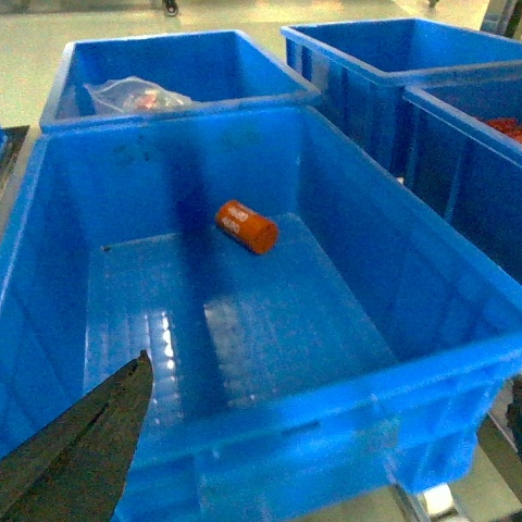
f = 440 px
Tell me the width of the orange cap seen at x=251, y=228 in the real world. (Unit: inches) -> around 1.6 inches
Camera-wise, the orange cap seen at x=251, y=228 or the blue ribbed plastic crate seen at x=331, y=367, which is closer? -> the blue ribbed plastic crate
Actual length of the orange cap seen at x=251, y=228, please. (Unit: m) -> around 0.087 metres
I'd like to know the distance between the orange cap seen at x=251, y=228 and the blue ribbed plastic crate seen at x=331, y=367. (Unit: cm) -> around 20.7 centimetres
